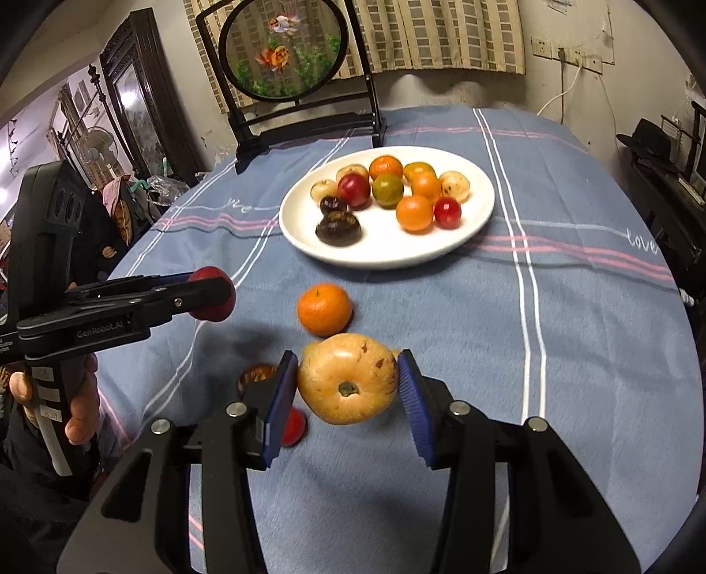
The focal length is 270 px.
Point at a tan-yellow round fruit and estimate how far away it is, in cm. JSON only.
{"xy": [347, 381], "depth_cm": 10.3}
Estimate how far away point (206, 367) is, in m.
0.226
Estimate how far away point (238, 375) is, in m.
0.214
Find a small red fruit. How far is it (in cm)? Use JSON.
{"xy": [447, 210], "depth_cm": 25.2}
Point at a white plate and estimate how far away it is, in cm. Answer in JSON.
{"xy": [386, 246], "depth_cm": 27.4}
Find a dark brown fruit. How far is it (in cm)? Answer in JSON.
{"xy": [339, 228], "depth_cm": 27.2}
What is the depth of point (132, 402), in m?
0.209
